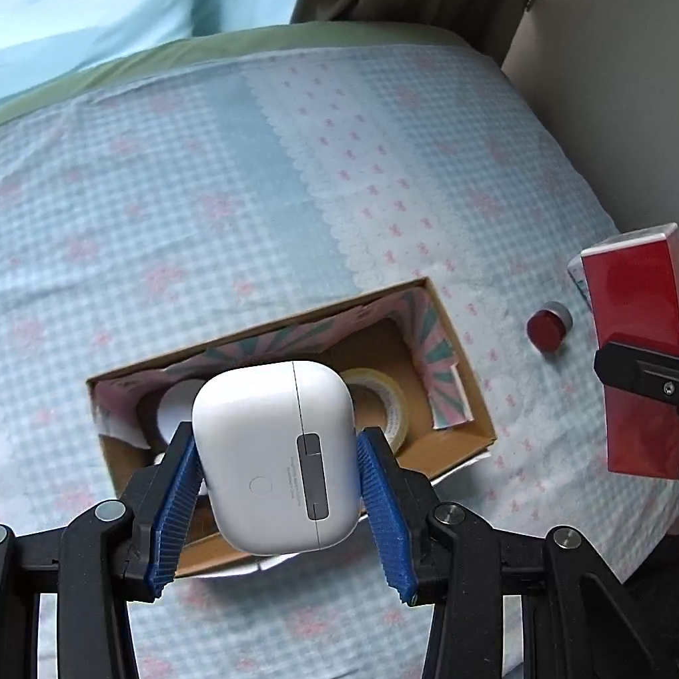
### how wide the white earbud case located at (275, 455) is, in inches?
~1.6 in.

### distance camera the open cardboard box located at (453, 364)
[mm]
~354 mm.

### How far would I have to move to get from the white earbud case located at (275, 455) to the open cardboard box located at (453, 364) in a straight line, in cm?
~30.5 cm.

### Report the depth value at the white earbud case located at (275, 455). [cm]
~9.5 cm.

